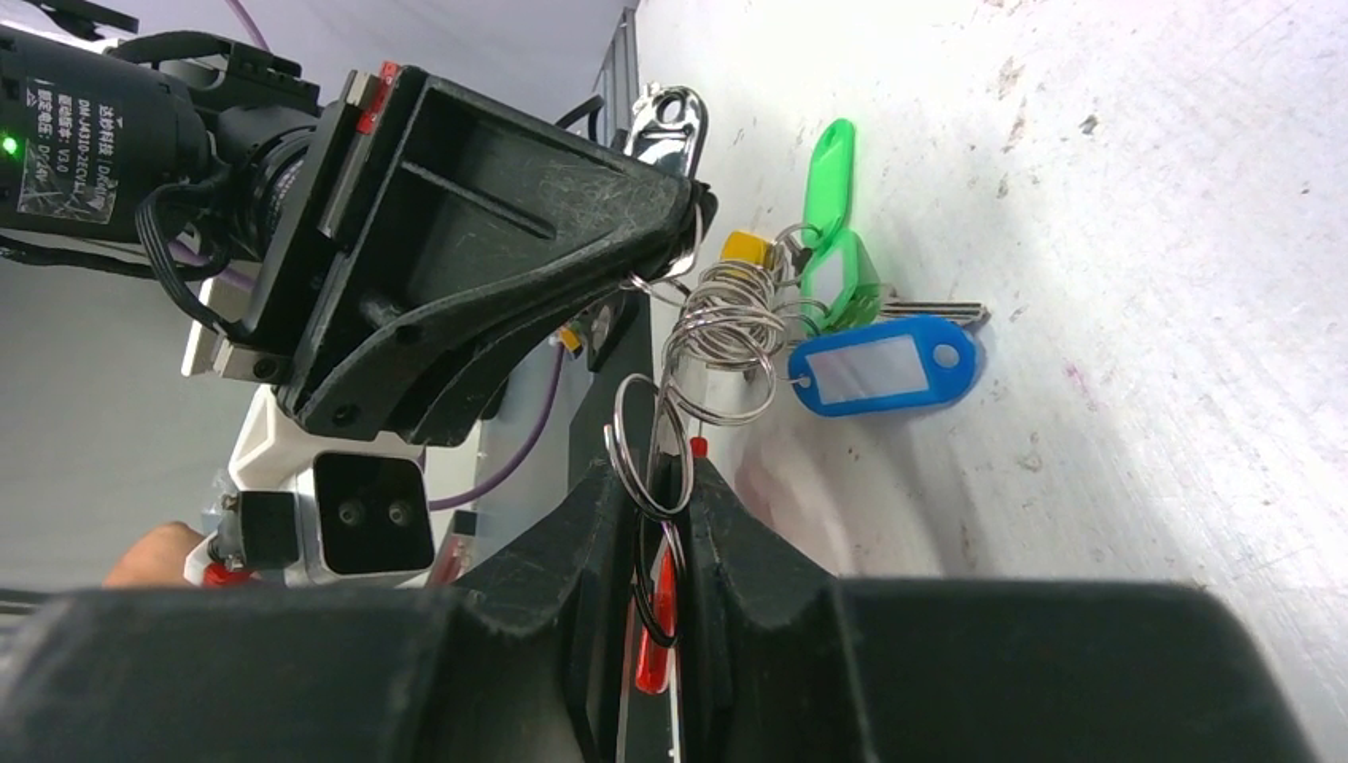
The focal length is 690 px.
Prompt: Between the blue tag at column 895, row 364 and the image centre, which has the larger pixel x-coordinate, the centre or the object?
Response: the object

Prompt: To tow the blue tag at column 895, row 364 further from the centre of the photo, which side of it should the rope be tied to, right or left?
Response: right

